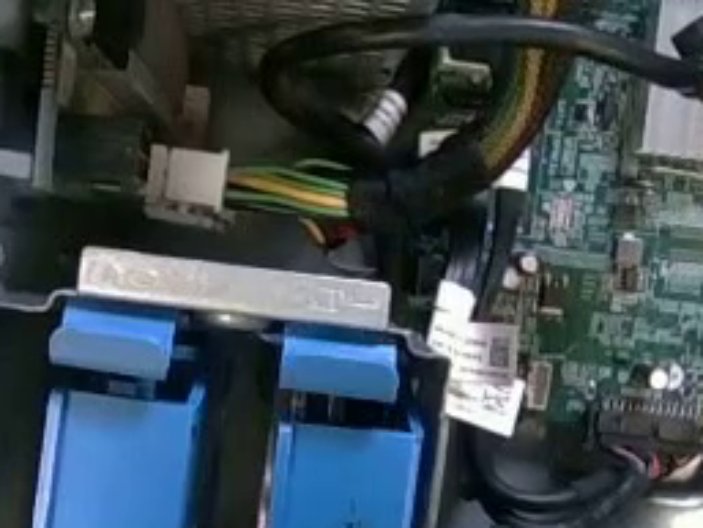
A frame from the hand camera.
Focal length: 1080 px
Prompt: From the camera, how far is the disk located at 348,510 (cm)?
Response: Roughly 15.3 cm from the viewpoint.

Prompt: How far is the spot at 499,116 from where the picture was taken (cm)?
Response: It's roughly 22.1 cm from the lens.

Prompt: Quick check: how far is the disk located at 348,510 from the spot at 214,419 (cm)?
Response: About 2.7 cm, straight-line.

